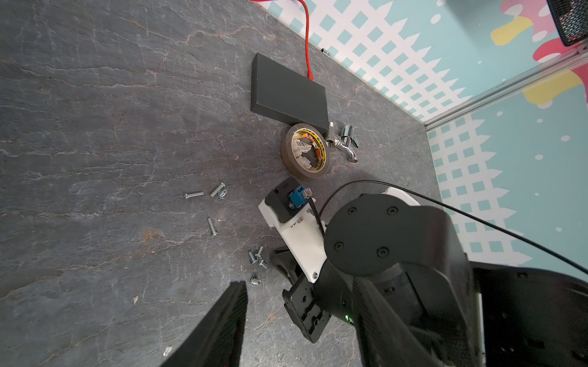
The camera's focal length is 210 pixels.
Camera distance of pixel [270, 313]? roughly 275 mm
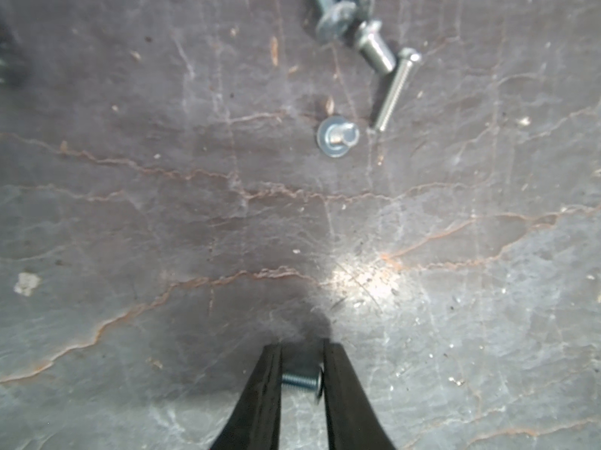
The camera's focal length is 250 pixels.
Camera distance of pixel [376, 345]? roughly 101 mm
